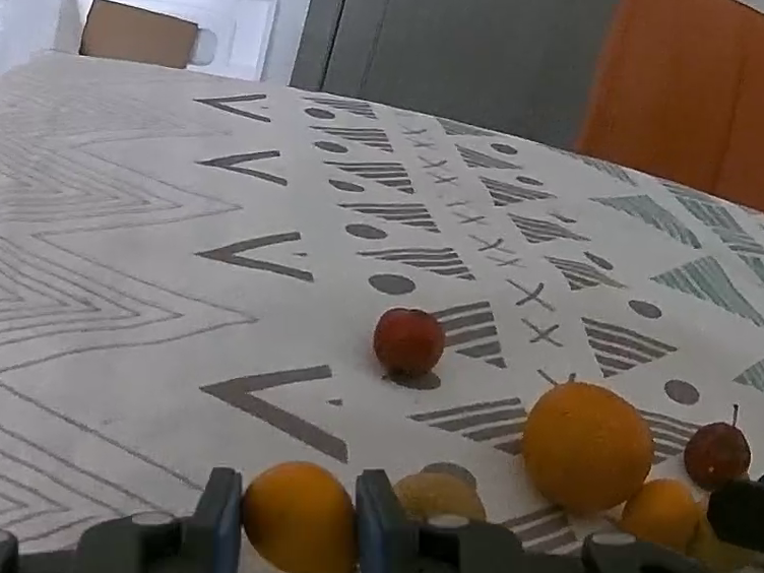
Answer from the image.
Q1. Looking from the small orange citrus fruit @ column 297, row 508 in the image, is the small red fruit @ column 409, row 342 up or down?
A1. up

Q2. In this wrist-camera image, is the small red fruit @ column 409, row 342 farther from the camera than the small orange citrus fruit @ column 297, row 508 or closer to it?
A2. farther

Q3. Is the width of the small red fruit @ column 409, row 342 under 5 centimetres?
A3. yes

